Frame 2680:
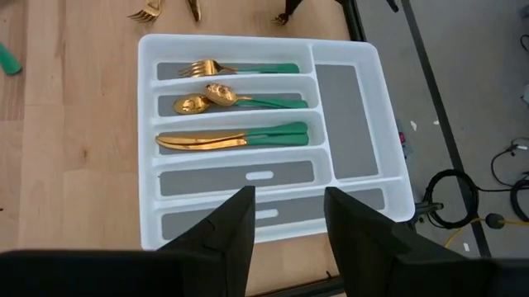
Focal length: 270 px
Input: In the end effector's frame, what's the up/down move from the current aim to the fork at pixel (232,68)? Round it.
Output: up by 0.03 metres
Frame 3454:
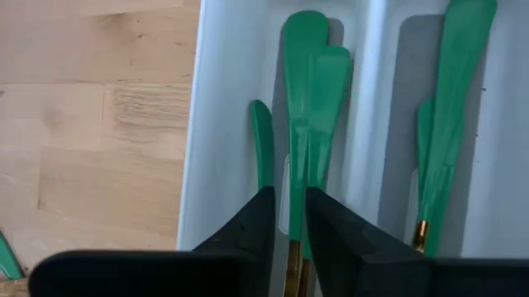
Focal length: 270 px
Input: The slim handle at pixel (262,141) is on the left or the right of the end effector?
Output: left
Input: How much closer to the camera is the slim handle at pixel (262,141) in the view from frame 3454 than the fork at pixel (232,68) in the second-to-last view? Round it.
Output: 0.31 metres
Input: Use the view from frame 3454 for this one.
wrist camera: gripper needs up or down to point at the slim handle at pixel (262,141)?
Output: up
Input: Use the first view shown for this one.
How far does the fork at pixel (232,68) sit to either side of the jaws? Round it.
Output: left by 0.07 metres
